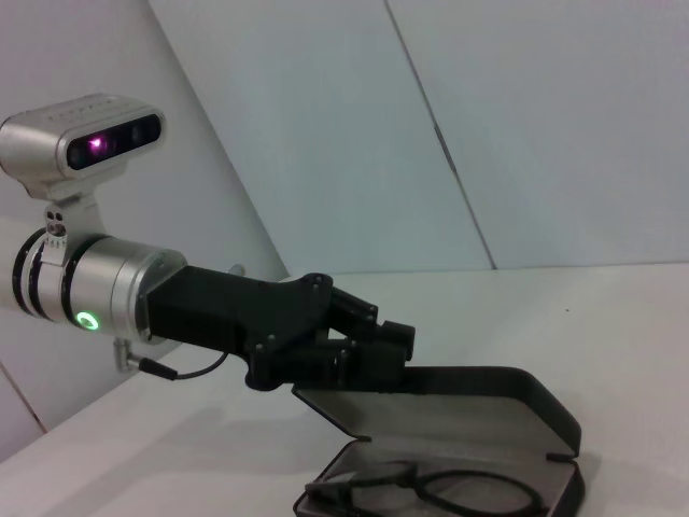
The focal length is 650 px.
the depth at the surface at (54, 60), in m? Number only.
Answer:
0.846
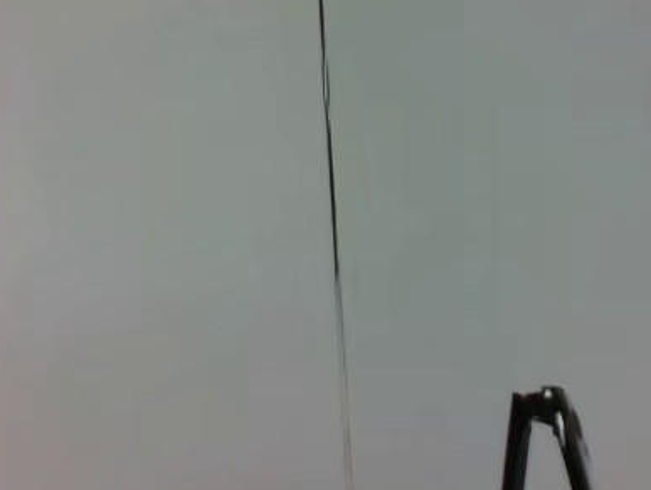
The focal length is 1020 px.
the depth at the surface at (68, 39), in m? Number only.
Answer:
1.013
